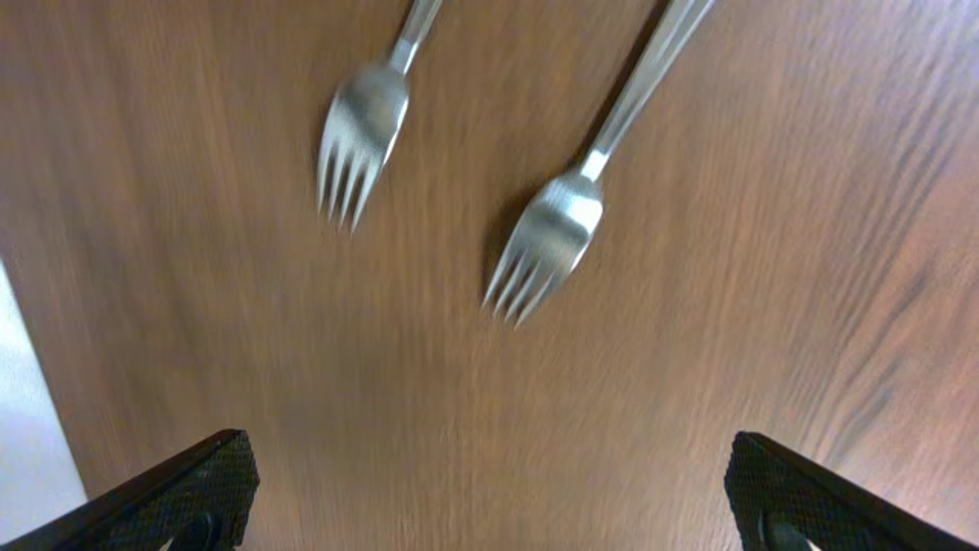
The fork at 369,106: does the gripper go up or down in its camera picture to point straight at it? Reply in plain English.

Up from the camera's view.

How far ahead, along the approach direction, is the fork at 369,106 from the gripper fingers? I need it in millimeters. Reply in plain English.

Around 118 millimetres forward.

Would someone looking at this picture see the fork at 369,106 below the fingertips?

No.

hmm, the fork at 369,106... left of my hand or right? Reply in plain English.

It's left for the fork at 369,106.

